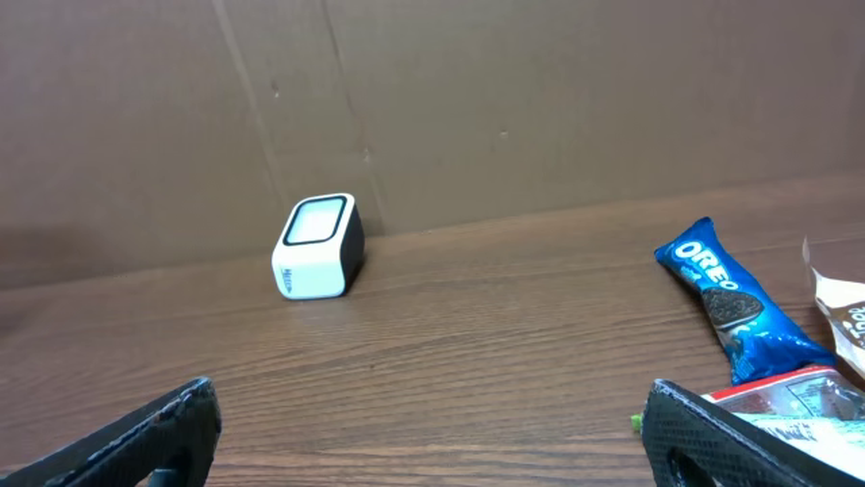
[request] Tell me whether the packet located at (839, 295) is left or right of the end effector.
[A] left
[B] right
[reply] B
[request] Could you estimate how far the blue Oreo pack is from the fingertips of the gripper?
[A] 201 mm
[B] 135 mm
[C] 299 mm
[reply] C
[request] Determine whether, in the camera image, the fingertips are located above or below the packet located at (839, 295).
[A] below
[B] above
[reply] A
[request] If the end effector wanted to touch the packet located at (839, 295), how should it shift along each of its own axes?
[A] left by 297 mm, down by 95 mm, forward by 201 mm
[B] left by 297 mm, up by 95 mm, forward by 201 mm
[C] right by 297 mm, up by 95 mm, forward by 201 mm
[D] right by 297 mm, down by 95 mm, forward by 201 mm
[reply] D
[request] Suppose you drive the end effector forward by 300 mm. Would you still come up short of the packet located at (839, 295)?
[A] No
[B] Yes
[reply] A
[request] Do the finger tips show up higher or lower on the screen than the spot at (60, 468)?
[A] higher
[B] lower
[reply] A
